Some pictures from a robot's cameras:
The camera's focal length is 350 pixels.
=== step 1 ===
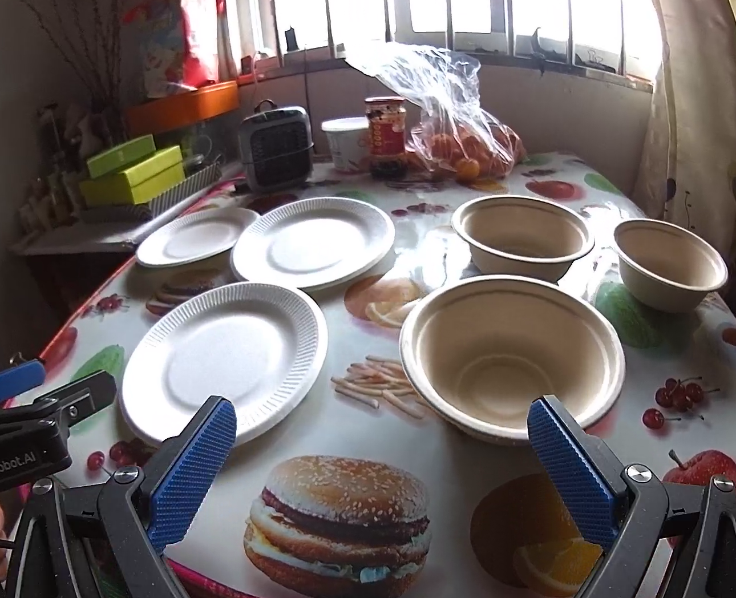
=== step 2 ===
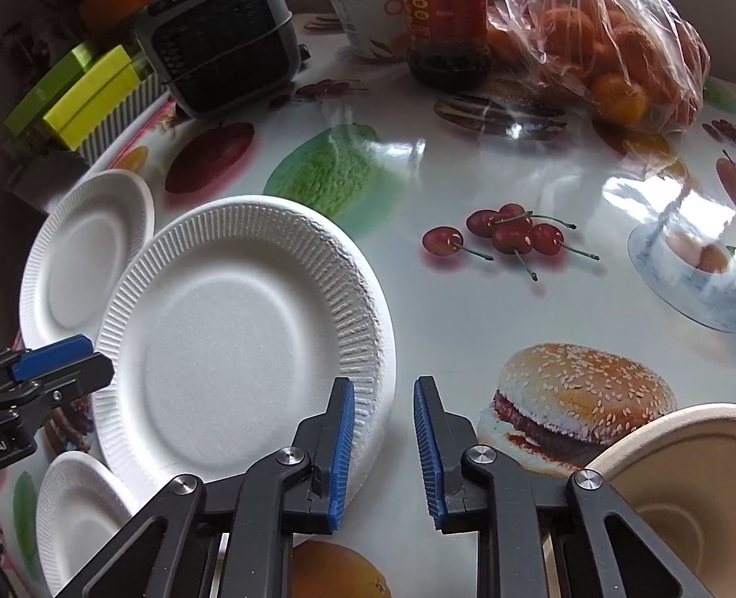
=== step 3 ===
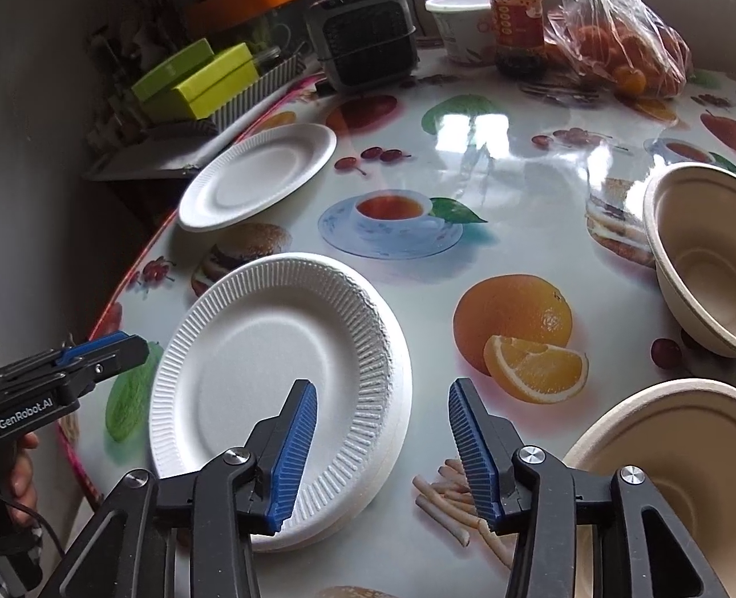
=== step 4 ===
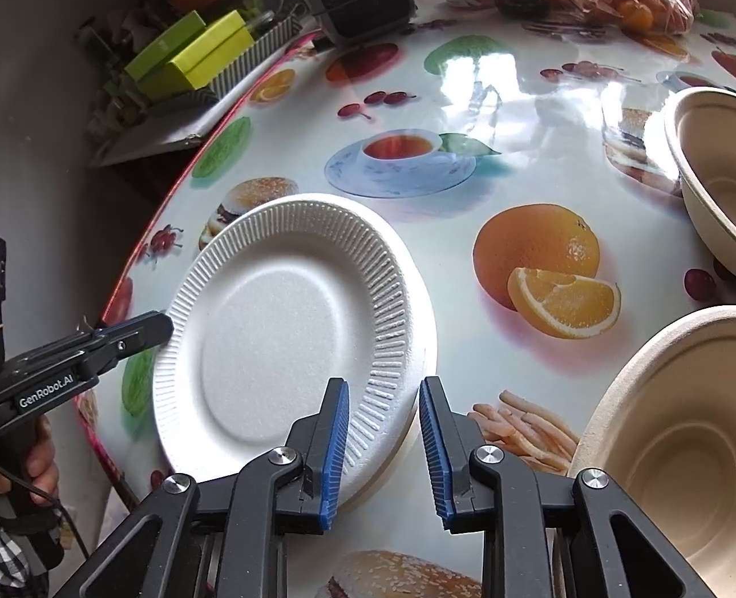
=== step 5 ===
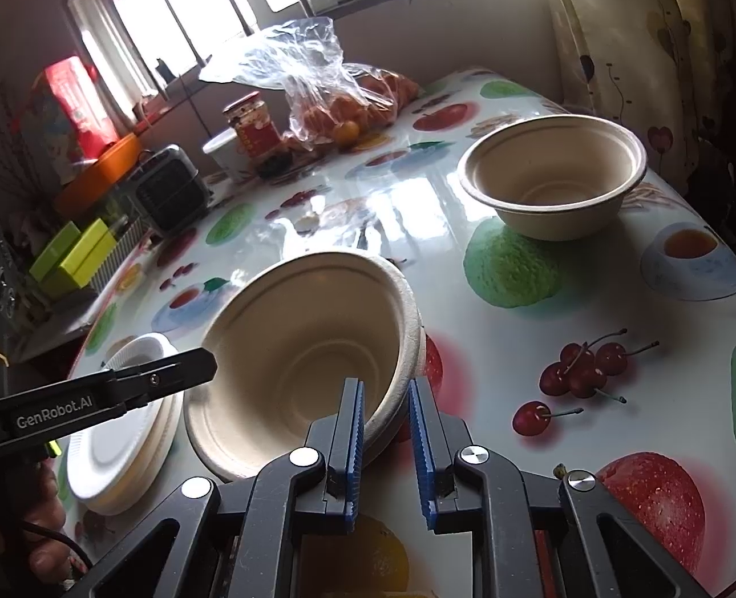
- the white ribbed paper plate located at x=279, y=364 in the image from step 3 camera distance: 8.0in
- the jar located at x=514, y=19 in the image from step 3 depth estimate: 10.2in
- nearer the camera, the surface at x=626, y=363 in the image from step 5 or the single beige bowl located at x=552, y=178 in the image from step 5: the surface at x=626, y=363 in the image from step 5
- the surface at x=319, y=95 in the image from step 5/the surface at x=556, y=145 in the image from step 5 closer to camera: the surface at x=556, y=145 in the image from step 5
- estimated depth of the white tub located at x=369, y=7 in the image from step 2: 8.2in
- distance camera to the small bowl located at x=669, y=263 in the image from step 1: 10.4in
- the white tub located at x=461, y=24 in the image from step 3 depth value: 12.6in
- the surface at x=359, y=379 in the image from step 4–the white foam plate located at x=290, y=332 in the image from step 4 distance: 1.9in
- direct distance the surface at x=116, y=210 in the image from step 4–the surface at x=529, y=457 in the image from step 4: 48.5in
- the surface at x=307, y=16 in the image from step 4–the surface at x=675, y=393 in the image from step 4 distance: 29.8in
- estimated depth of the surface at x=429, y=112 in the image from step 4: 9.2in
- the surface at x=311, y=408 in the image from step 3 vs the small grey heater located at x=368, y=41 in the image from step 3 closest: the surface at x=311, y=408 in the image from step 3
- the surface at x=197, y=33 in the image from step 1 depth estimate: 23.0in
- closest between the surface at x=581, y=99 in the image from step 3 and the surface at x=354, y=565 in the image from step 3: the surface at x=354, y=565 in the image from step 3
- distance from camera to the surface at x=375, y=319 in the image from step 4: 5.9in
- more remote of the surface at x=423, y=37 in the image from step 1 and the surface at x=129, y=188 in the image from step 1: the surface at x=423, y=37 in the image from step 1
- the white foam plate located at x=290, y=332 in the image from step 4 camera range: 6.8in
